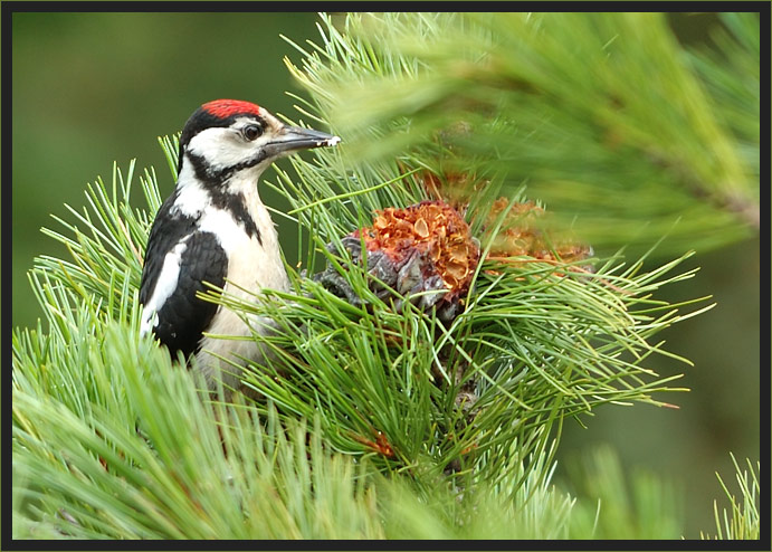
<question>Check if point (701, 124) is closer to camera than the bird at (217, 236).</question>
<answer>Yes.</answer>
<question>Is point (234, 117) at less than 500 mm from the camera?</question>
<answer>No.</answer>
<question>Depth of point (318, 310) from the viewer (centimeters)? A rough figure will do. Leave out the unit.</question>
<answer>49</answer>
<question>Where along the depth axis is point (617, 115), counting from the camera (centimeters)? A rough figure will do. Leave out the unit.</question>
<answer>37</answer>
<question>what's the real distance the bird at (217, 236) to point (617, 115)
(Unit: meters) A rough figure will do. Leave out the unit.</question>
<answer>0.30</answer>
